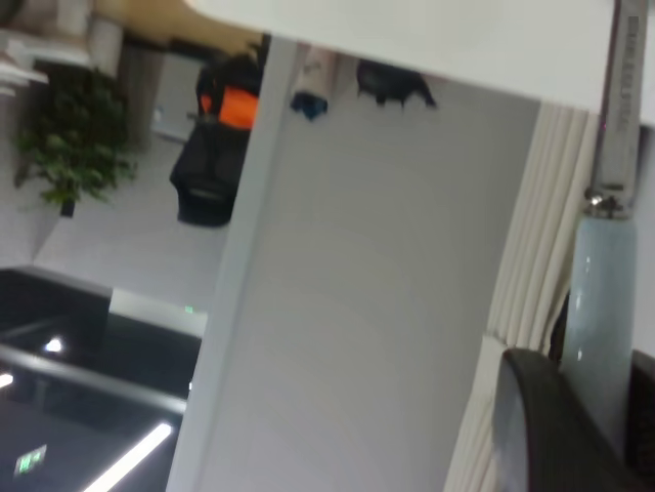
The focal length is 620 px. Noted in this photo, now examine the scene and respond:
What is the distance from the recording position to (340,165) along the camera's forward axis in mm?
1595

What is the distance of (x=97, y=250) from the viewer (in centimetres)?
603.5

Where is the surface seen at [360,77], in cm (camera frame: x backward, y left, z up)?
(-151.0, -6.3, 42.3)

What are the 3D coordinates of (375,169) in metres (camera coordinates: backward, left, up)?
(-1.574, -0.102, 0.211)

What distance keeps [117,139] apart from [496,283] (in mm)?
5141

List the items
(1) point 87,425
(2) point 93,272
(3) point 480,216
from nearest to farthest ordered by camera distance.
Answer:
(3) point 480,216, (1) point 87,425, (2) point 93,272

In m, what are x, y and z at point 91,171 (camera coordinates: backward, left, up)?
(-5.987, 2.300, 0.776)

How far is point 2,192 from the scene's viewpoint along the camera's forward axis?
568.9 cm

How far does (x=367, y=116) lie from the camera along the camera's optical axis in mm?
1572

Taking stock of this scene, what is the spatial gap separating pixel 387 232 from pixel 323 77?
16.20 inches

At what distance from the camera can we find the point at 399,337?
5.146 feet

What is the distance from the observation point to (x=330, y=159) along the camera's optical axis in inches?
63.01

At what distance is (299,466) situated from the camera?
5.357 ft

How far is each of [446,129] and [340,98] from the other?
11.01 inches

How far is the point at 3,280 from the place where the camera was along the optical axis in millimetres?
6288

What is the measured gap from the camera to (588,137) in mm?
1149

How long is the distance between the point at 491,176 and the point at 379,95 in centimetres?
33.4

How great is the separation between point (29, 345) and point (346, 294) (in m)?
5.550

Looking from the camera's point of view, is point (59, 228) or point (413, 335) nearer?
point (413, 335)

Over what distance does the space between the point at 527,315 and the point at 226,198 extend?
9.751 feet

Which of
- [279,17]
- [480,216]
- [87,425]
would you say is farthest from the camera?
[87,425]

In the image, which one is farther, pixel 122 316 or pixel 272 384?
pixel 122 316
